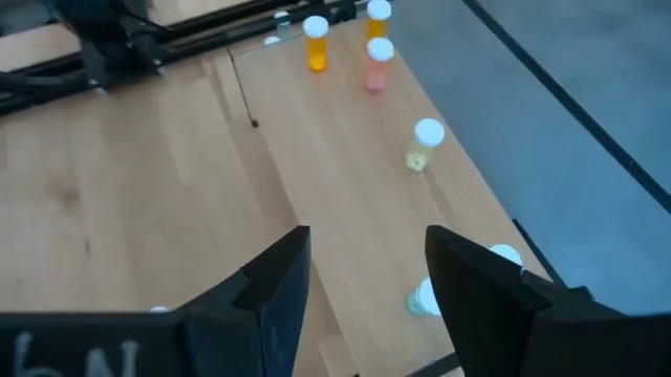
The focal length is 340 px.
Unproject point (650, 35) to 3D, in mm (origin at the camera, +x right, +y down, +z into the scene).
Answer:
(1704, -808, 1782)

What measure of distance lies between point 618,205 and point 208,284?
1.603 meters

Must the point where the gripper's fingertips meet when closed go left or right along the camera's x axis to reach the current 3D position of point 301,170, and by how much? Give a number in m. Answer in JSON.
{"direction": "left", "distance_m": 0.044}

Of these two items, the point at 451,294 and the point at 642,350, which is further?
the point at 451,294

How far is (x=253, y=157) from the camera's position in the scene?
52.7 centimetres

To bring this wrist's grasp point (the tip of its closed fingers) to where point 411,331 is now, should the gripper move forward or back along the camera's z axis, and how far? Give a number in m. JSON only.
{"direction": "forward", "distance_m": 0.177}

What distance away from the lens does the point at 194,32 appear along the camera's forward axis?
24.84 inches

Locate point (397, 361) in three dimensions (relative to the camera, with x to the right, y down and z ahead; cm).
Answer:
(5.3, 14.6, 27.6)

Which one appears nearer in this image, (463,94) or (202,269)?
(202,269)

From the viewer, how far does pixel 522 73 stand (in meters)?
1.650

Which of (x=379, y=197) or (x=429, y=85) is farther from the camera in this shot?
(x=429, y=85)

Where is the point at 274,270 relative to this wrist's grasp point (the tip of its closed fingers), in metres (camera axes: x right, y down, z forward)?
(-0.024, 0.001, -0.034)

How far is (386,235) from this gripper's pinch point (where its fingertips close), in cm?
21.9

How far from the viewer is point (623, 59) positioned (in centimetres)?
170.6

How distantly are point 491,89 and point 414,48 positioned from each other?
17.08 inches

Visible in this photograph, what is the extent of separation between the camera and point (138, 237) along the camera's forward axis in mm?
471

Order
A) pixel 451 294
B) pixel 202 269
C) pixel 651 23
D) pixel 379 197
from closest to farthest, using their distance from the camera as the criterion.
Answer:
pixel 451 294, pixel 379 197, pixel 202 269, pixel 651 23

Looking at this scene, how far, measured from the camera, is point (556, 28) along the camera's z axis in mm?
1801

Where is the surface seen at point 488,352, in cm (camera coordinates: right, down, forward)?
(3.2, 3.5, 7.0)

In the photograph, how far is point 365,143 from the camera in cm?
36.4

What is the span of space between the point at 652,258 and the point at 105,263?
1.726 metres

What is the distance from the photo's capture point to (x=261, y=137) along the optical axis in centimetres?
54.2

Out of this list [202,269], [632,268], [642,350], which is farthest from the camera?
[632,268]

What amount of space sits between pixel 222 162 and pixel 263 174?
68mm

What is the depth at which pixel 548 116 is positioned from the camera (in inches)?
60.59

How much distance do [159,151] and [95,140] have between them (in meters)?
0.110

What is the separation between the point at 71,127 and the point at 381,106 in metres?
0.514
